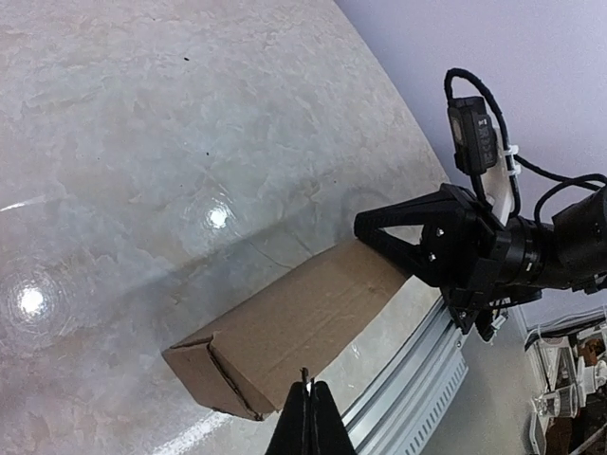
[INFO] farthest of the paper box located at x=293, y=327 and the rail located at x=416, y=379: The rail.
